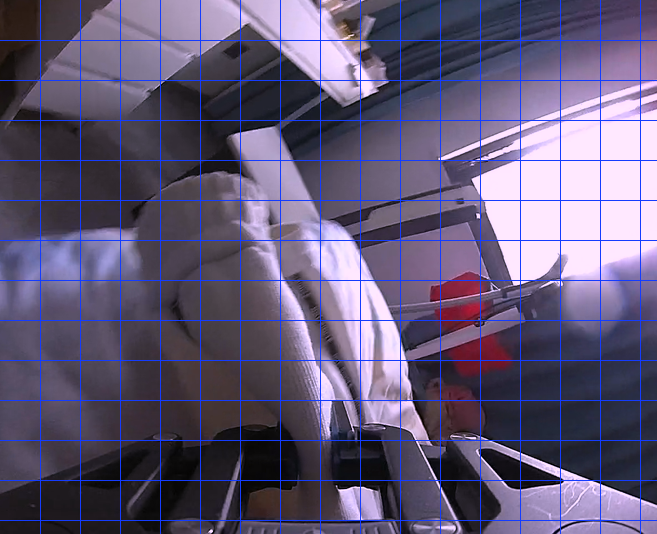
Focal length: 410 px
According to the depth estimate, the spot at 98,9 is 0.628 m from the camera.
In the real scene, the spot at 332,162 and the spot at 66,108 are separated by 1.202 m, point to point.
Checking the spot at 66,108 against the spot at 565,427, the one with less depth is the spot at 66,108.
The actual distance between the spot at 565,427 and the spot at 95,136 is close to 2.139 m.
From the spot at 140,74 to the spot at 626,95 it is 1.954 m.
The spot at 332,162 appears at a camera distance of 1.852 m.
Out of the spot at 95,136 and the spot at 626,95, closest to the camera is the spot at 95,136.
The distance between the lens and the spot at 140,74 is 0.908 m.
